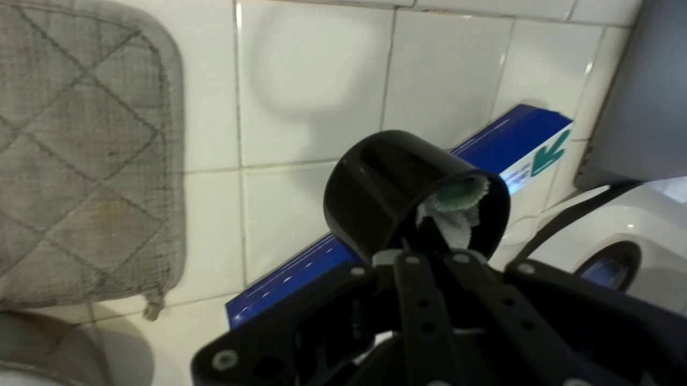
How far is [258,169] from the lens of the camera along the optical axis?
30.1 centimetres

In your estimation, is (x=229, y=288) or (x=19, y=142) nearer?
(x=19, y=142)

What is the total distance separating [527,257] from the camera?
45.7cm

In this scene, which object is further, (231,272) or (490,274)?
(231,272)

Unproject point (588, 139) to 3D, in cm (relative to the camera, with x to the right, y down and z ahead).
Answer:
(26.9, -6.3, 43.7)

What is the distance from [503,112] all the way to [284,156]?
0.212 metres

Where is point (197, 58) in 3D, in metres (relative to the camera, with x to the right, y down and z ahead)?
(-0.095, -0.088, 0.251)

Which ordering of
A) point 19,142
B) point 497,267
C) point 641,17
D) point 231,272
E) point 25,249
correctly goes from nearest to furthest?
point 19,142 < point 25,249 < point 231,272 < point 641,17 < point 497,267

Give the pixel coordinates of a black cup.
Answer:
(386, 176)

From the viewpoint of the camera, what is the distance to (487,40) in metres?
0.328

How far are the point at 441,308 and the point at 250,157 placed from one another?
0.227 metres

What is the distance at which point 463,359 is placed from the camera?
0.087 metres

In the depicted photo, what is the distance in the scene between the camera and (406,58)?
0.307 metres

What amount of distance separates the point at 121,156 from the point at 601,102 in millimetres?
454

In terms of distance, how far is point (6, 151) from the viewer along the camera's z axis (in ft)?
0.746

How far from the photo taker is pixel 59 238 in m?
0.258

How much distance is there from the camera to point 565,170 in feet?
1.461

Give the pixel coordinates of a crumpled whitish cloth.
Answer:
(456, 227)

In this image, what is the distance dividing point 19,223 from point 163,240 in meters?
0.084
